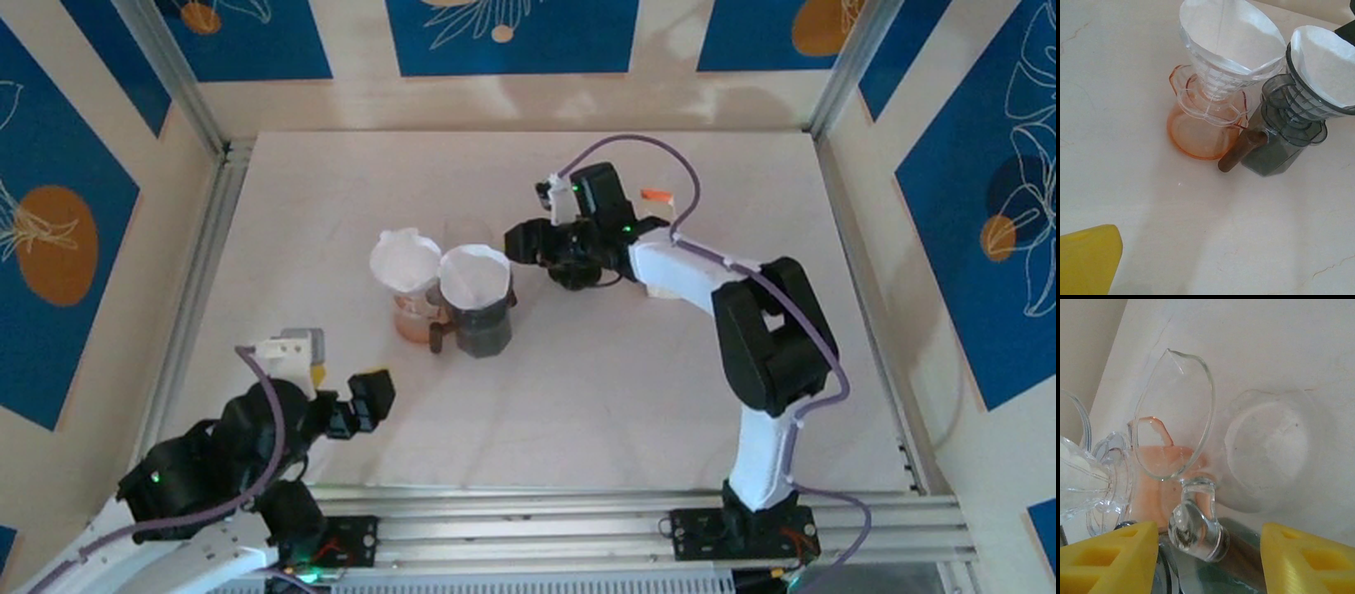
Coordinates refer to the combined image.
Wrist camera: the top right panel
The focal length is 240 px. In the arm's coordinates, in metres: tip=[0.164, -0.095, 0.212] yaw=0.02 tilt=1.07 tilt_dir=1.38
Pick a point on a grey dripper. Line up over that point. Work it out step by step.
Grey dripper: at (1299, 129)
Where the gripper would land: (1174, 280)
Offset right in the picture ~ 0.106 m
Offset up in the picture ~ 0.146 m
Picture right, in the arm's axes = (cos(yaw), sin(yaw)) = (cos(0.02), sin(0.02)) = (1.000, 0.020)
Picture up, in the arm's axes = (-sin(yaw), cos(yaw)) = (-0.020, 1.000)
Move = offset right * picture right + offset up * picture up = 0.106 * (1.000, 0.020) + 0.146 * (-0.020, 1.000) = (0.103, 0.148) m
Target = tip + move = (0.164, -0.095) + (0.103, 0.148) = (0.267, 0.053) m
Distance to move = sqrt(0.103**2 + 0.148**2) = 0.180 m
Lined up already (within 0.02 m)? 0.180 >= 0.02, so no
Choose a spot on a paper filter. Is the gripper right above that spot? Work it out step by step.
Paper filter: at (1330, 67)
Where the gripper would land: (1174, 280)
Offset right in the picture ~ 0.110 m
Offset up in the picture ~ 0.181 m
Picture right, in the arm's axes = (cos(yaw), sin(yaw)) = (cos(0.02), sin(0.02)) = (1.000, 0.020)
Picture up, in the arm's axes = (-sin(yaw), cos(yaw)) = (-0.020, 1.000)
Move = offset right * picture right + offset up * picture up = 0.110 * (1.000, 0.020) + 0.181 * (-0.020, 1.000) = (0.106, 0.183) m
Target = tip + move = (0.164, -0.095) + (0.106, 0.183) = (0.270, 0.088) m
Distance to move = sqrt(0.106**2 + 0.183**2) = 0.211 m
Lined up (within 0.02 m)? 0.211 >= 0.02, so no
